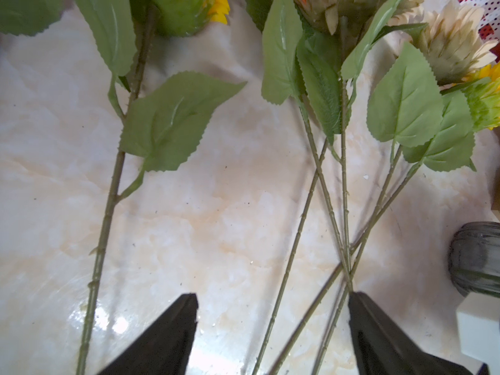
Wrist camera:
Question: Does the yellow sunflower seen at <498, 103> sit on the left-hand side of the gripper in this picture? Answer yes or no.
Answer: No

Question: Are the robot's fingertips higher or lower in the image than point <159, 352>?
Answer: Higher

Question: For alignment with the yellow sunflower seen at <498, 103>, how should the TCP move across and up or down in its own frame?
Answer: 25.6 centimetres right; 5.8 centimetres up

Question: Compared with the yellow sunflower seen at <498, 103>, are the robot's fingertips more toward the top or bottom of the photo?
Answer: Bottom

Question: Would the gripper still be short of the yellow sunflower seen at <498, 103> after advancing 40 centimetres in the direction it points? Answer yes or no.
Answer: No

